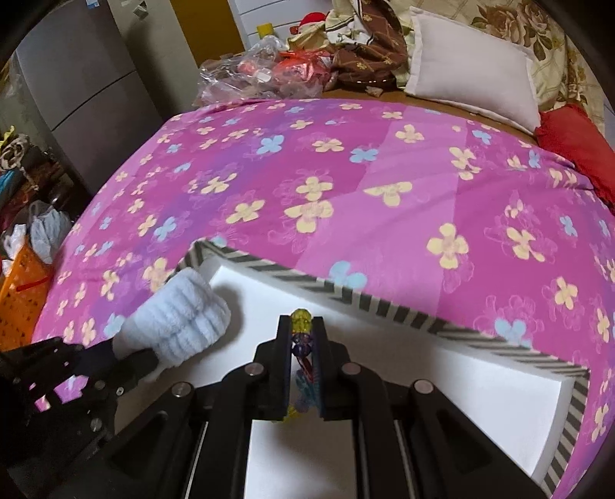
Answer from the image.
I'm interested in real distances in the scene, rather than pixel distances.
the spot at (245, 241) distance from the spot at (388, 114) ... 32.4 centimetres
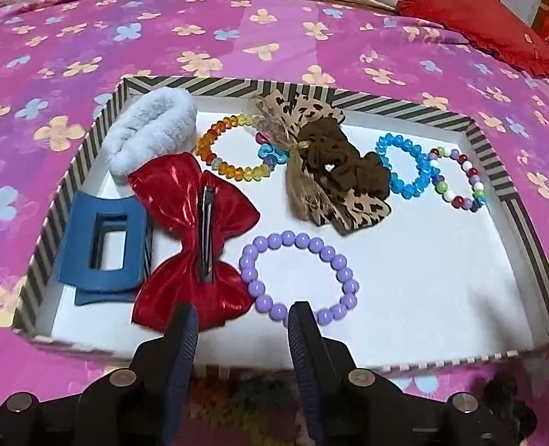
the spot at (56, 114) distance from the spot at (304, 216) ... 25.8 centimetres
